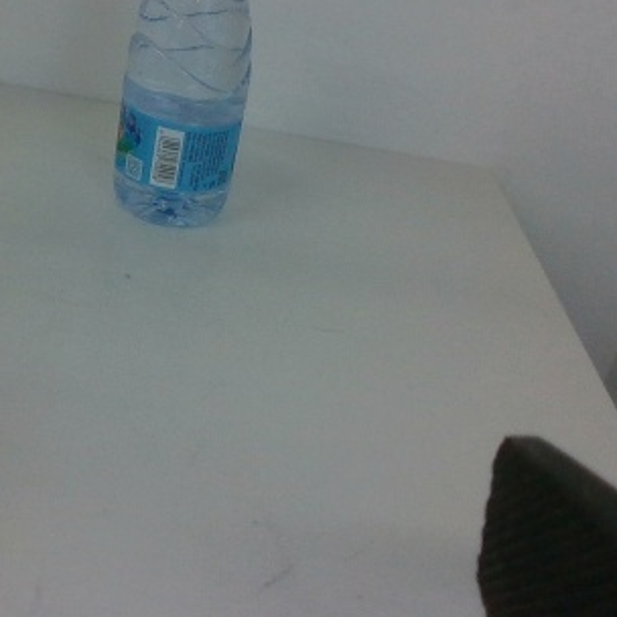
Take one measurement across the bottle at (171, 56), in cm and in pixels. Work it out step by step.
Actual span ≈ 6.1 cm
Endpoints: (128, 50), (249, 68)
Apparent span = sqrt((249 - 128)^2 + (68 - 50)^2) = 122 px
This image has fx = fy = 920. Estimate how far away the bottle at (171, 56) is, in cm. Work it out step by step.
Depth = focal length * actual span / apparent span = 920 * 6.1 / 122 = 46.0 cm
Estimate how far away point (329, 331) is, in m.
0.439
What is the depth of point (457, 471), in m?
0.362
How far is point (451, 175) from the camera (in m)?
0.634
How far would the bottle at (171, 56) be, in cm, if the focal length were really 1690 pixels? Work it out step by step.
Depth = focal length * actual span / apparent span = 1690 * 6.1 / 122 = 84.5 cm
